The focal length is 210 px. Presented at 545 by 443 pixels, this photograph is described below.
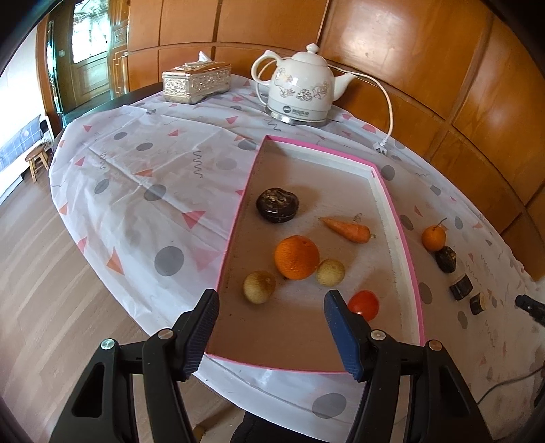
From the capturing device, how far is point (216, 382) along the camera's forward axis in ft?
0.482

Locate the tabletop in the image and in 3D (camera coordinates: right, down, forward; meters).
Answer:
[153,177], at (-0.159, -0.081, 0.244)

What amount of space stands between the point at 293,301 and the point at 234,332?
0.058m

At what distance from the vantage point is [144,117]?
0.362 m

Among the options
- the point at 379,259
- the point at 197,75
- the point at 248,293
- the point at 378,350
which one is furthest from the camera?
the point at 197,75

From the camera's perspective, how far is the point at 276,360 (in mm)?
145

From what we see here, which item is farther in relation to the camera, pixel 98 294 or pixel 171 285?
pixel 98 294

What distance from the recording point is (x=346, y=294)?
18.9cm

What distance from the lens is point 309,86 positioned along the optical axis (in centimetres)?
34.0

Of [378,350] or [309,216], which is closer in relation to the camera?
[378,350]

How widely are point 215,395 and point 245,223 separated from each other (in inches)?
23.29

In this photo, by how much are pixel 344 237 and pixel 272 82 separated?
0.379 m

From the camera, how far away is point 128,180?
235mm

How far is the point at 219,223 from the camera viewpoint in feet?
0.713

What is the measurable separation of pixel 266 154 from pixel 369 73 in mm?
384

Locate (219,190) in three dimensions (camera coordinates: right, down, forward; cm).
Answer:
(-6.4, -5.8, 24.8)

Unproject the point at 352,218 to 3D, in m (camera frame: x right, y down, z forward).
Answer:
(0.103, -0.024, 0.253)

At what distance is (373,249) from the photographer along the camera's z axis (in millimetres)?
229
